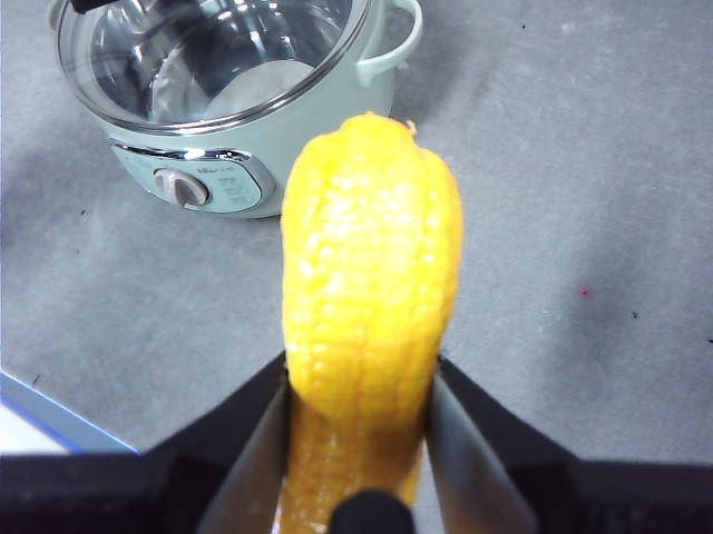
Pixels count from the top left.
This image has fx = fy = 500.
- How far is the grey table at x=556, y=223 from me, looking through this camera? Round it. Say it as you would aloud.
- Sixteen inches.
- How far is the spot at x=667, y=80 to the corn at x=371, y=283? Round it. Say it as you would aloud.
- Eighteen inches.
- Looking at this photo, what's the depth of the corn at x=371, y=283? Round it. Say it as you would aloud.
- Four inches.
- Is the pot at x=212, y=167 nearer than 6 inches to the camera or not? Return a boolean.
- False
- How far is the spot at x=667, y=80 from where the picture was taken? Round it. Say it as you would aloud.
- Seventeen inches.
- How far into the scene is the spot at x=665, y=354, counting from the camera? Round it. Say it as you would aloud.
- Fourteen inches.
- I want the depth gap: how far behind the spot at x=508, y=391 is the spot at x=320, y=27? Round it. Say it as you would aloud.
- Two inches.
